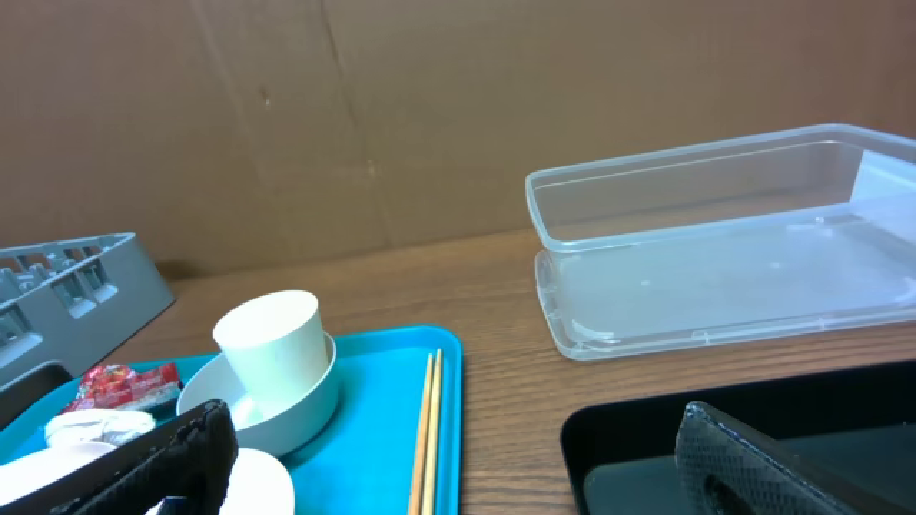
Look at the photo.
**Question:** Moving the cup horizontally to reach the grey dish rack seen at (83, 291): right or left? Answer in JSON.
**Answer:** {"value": "left"}

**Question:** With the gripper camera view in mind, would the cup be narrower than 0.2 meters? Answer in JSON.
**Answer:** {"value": true}

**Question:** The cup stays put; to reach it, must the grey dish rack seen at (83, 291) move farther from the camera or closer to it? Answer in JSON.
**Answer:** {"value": "closer"}

